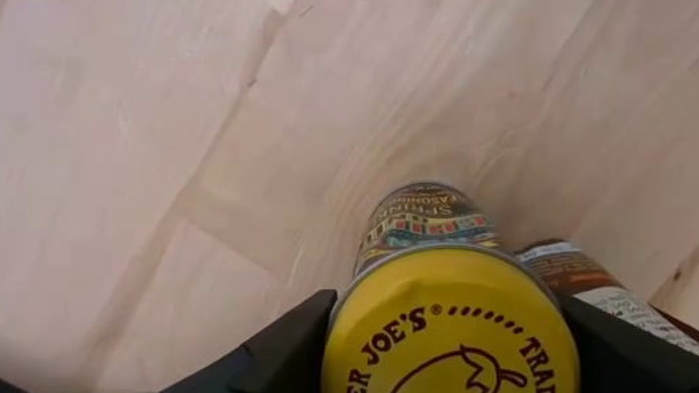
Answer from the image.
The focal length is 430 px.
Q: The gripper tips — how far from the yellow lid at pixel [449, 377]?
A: 34 millimeters
